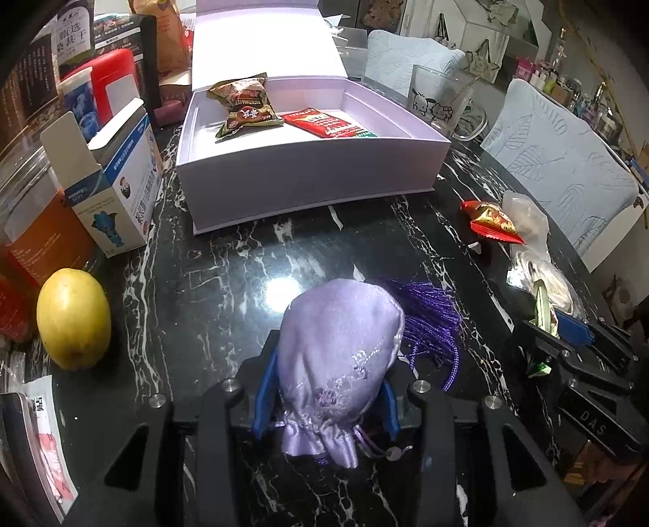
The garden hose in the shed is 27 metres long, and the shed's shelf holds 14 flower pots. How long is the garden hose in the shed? 27 metres
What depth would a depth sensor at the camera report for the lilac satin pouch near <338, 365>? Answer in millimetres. ~79 mm
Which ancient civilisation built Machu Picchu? The Inca
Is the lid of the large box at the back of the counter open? Yes, its lid is open.
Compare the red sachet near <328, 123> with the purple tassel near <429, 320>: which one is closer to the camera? The purple tassel
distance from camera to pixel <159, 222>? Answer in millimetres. ~167 mm
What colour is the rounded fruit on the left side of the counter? Yellow
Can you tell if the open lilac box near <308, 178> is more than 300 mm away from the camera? No
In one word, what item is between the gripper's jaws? Pouch
